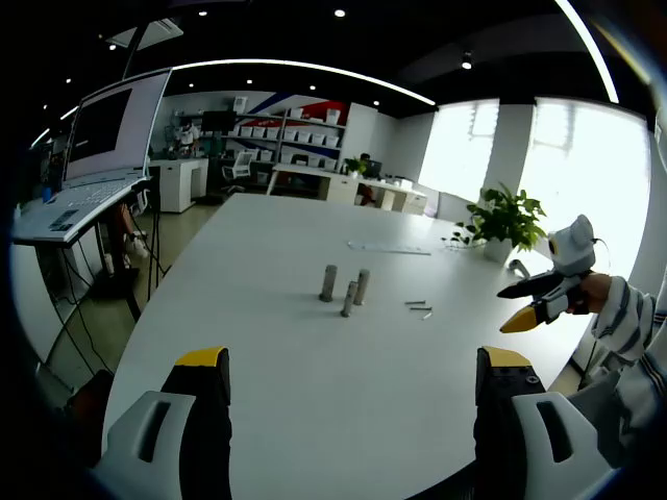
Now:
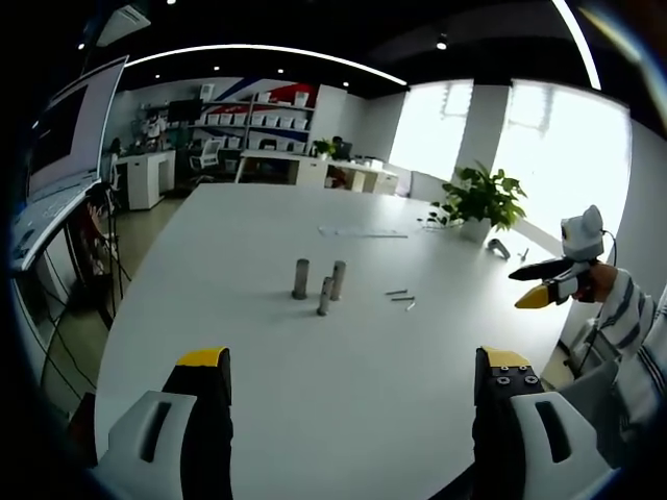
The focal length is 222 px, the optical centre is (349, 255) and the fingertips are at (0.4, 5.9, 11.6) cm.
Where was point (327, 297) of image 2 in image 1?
[351, 300]
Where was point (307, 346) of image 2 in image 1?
[328, 342]
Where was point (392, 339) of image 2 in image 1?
[406, 342]
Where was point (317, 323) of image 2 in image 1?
[339, 324]
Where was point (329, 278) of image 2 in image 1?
[354, 282]
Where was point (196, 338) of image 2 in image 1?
[220, 330]
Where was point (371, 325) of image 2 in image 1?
[389, 329]
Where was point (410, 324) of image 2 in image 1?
[425, 332]
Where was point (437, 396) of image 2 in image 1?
[443, 397]
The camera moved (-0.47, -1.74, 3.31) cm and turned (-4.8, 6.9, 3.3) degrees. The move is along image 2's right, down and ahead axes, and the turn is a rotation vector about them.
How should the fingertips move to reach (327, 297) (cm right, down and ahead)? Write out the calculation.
In image 1: (351, 300)
Lens distortion: small
Corrected for the turn = (351, 300) rotated by (4.8, -6.9, -3.3) degrees = (326, 282)
Parallax in y = 282 − 297 = -15 px
Pixels from centre = 282 − 255 = 27 px
Depth = (focal length × move down − pixels from centre × move ahead) ÷ parallax = (222 × (-1.74) − 27 × 3.31) ÷ (-15) = (-386.28 − 89.37) ÷ (-15) = -475.65 ÷ (-15) = 31.7 cm
Right of the camera = (x − centre x) × depth ÷ focal length = (327 − 349) × 31.7 ÷ 222 = -3.1 cm
Down from the camera = (y − centre y) × depth ÷ focal length = (297 − 255) × 31.7 ÷ 222 = 6.0 cm
From the fingertips = (right, down, depth) − fingertips = (-3.1, 6.0, 31.7) − (0.4, 5.9, 11.6) = (-3.5, 0.1, 20.1) cm
If I closed now, would that point be between the fingertips? no
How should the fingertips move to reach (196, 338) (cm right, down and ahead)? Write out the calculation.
In image 1: (220, 330)
Lens distortion: too large to triangulate
Estimated depth ≈ 22.0 cm
Right of the camera ≈ -19.7 cm
Down from the camera ≈ 10.7 cm
From the fingertips = (right, down, depth) − fingertips = (-19.7, 10.7, 22.0) − (0.4, 5.9, 11.6) = (-20.1, 4.8, 10.4) cm
If I closed now, would that point be between the fingertips? no
